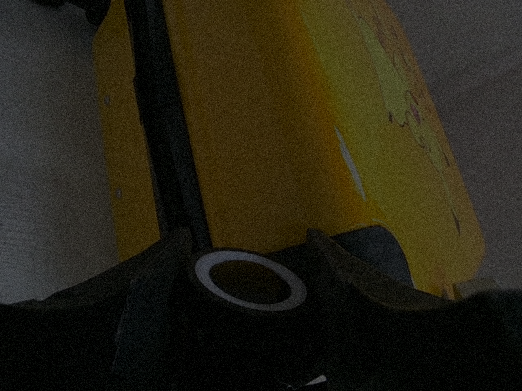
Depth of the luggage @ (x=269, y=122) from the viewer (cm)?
18.5 cm
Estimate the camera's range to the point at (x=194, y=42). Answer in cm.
22.2 cm
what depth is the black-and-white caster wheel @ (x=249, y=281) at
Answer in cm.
13.4 cm
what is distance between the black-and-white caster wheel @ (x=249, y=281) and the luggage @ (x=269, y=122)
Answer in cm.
9.5 cm
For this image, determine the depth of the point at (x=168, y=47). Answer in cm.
23.8 cm
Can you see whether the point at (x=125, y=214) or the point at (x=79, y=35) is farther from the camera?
the point at (x=79, y=35)
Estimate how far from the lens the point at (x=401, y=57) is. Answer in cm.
34.2 cm
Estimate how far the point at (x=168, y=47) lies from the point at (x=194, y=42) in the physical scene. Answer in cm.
2.8 cm
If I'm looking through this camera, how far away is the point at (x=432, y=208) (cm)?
25.3 cm
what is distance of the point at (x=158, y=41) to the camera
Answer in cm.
24.1 cm
